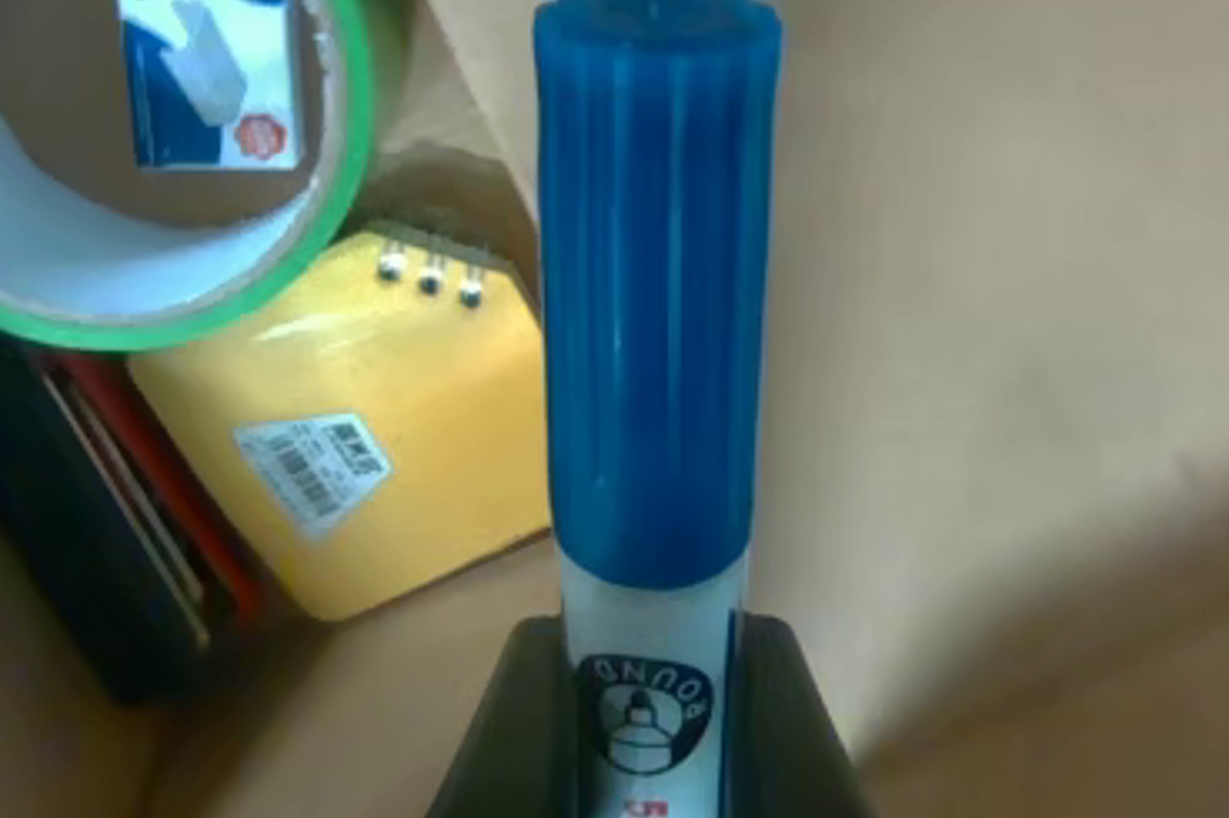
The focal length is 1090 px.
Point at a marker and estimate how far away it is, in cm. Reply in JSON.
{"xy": [656, 55], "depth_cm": 6.3}
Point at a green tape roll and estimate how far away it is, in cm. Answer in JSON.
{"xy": [78, 275], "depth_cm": 19.2}
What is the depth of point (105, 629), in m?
0.212
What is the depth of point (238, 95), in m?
0.203
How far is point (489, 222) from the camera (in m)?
0.231
